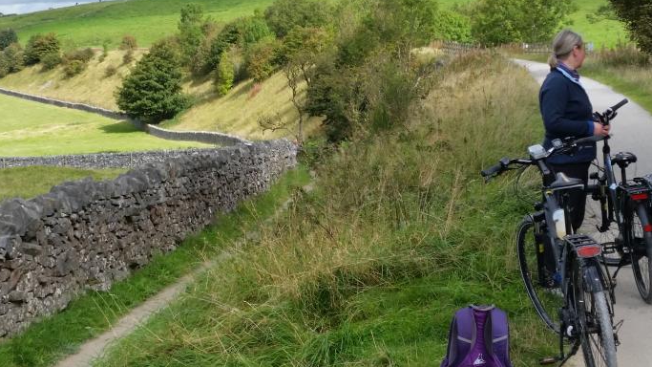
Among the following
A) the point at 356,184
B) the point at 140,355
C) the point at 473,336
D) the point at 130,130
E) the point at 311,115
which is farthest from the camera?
the point at 130,130

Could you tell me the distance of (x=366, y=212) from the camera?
27.9 ft

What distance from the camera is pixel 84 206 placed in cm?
1063

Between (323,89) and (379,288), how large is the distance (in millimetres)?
26516

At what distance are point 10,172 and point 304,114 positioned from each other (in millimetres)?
15839

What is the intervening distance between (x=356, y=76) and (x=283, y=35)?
57.6m

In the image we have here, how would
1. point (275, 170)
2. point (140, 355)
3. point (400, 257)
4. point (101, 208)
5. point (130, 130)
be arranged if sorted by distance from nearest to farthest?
1. point (140, 355)
2. point (400, 257)
3. point (101, 208)
4. point (275, 170)
5. point (130, 130)

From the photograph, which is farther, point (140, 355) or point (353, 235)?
point (353, 235)

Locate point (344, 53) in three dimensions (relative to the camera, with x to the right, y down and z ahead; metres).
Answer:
(0.80, -5.77, 35.59)

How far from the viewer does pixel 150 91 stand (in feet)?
218

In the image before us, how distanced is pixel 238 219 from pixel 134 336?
9223 mm

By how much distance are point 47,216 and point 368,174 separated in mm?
3939

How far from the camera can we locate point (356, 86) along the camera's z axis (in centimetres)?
1894

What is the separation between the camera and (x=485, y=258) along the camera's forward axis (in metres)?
7.27

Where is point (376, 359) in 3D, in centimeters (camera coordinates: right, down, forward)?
(35, 121, 551)

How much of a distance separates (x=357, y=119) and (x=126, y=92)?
187 feet

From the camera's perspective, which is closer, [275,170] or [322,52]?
[275,170]

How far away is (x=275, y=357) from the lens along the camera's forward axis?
5957 millimetres

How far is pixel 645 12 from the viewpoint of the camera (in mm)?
30161

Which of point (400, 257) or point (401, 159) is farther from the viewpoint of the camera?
point (401, 159)

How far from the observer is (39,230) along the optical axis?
950 centimetres

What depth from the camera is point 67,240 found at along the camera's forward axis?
1016cm

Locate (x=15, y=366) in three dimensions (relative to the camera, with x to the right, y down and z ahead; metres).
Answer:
(-3.05, 1.80, 7.86)
